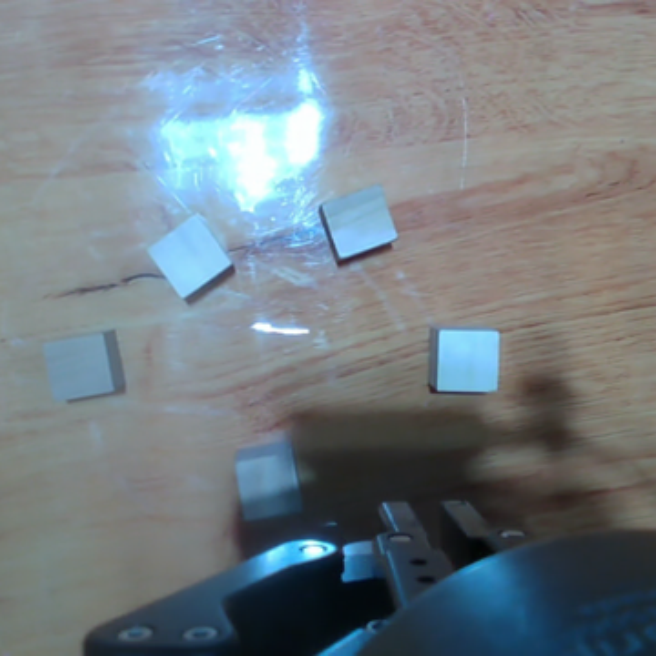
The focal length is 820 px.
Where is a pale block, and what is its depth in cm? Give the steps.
Position in the image: (465, 347)
Edges: (430, 360), (498, 360)
Span in the image = 498 - 430 = 68 px
True span ~ 3.2 cm
Depth = focal length * true span / span in the image = 820 * 3.2 / 68 = 38.6 cm
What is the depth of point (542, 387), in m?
0.433
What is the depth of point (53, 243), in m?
0.420
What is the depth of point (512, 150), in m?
0.421
